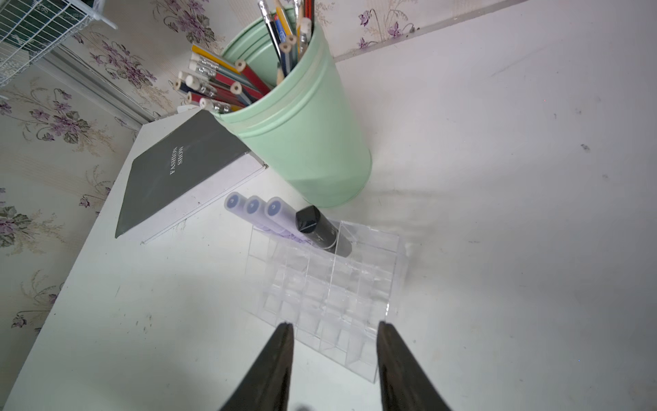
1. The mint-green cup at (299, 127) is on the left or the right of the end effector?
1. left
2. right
1
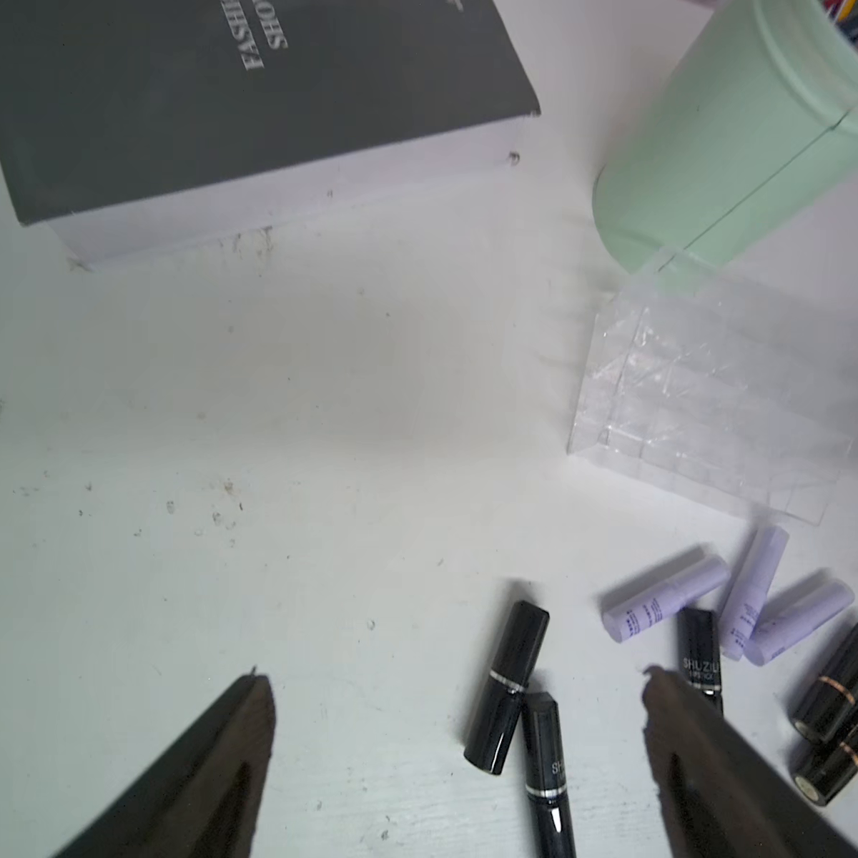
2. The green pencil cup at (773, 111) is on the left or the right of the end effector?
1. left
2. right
2
